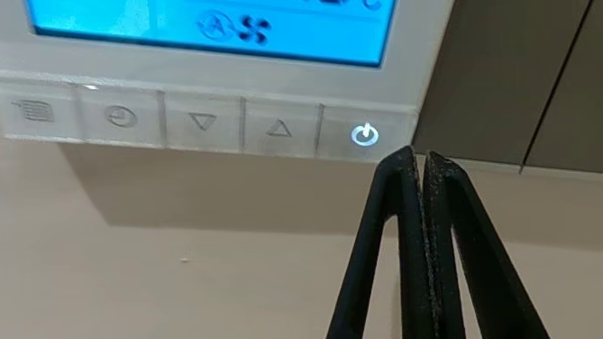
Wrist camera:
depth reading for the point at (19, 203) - 17 cm
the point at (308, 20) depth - 11 cm
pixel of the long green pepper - not found
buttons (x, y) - (203, 123)
